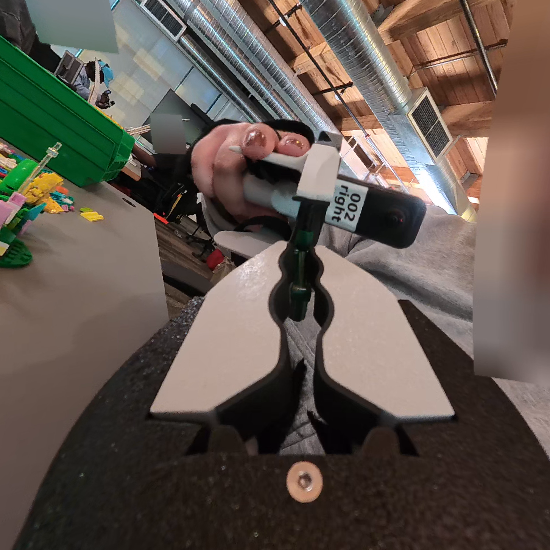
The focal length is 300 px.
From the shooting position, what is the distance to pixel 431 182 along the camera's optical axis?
3633 millimetres

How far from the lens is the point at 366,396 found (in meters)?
0.066

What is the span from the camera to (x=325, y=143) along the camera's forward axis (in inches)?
6.52

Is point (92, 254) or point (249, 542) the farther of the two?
point (92, 254)

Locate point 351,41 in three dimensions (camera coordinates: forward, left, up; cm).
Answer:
(256.9, -67.3, 203.2)

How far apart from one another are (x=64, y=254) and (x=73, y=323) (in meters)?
0.116

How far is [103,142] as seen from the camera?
1.810ft

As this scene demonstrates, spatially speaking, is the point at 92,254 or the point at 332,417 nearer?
the point at 332,417

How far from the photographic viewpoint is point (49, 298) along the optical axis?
9.44 inches

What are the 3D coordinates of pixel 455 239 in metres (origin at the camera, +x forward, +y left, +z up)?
(0.323, -0.203, 0.040)

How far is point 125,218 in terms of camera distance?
596 millimetres

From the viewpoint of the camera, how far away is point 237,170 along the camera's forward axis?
21.0cm

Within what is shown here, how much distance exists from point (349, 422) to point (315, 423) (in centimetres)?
17.5

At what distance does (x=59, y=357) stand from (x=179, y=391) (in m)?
0.167

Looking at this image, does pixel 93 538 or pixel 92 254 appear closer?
pixel 93 538

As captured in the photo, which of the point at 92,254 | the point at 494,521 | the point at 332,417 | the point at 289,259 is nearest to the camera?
the point at 494,521

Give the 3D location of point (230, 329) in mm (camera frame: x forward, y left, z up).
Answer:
(85, 12, -15)

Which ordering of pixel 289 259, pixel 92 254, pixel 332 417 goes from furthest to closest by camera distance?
pixel 92 254 > pixel 289 259 > pixel 332 417

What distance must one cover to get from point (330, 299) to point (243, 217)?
0.156m

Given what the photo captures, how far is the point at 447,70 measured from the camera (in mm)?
3090

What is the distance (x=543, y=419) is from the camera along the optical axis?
0.517 ft

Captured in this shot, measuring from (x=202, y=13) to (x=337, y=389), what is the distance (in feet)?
19.494

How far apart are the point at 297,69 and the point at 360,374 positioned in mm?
5509
